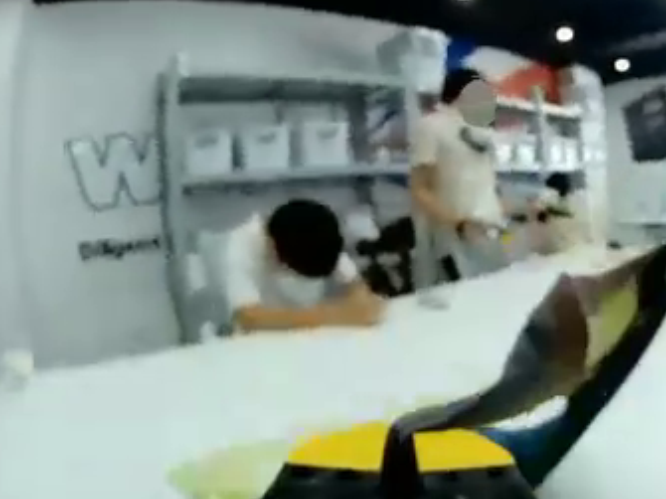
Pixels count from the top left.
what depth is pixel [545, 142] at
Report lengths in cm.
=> ~334.3 cm
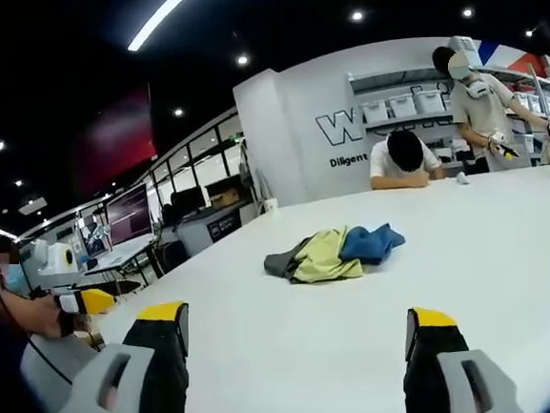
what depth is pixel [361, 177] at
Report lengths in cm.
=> ~270.7 cm
